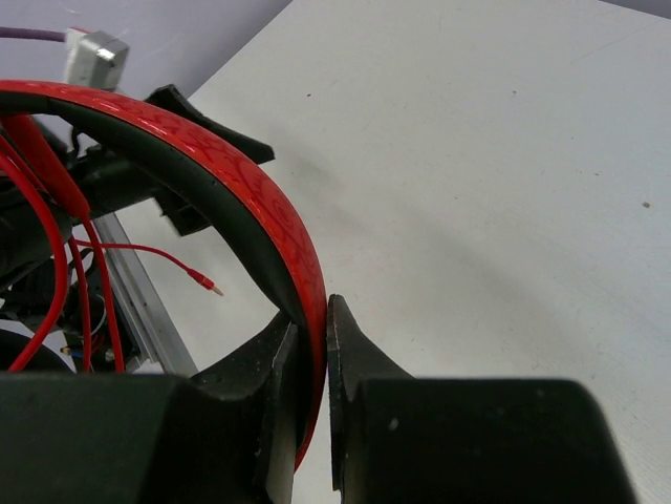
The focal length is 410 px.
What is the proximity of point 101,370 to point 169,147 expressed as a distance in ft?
1.891

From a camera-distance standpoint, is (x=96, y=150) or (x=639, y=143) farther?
(x=639, y=143)

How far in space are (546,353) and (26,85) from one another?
41.5 centimetres

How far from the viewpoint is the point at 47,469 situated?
0.094 ft

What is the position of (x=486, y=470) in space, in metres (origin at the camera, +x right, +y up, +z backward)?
(0.011, -0.016, -0.030)

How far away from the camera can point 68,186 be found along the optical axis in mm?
154

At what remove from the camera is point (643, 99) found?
0.448m

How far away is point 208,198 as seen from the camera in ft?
0.358

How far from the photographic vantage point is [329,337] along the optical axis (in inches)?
4.42

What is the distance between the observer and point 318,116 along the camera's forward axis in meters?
0.630

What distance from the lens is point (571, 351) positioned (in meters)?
0.375

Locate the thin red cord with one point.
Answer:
[135, 247]

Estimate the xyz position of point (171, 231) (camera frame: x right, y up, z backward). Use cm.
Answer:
(-26.1, 4.2, -64.9)

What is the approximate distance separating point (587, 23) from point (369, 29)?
31.5cm

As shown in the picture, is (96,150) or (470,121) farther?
(470,121)

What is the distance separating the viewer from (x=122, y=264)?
0.646 m

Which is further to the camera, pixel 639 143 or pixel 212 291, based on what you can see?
pixel 212 291

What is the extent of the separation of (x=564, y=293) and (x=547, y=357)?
0.215ft
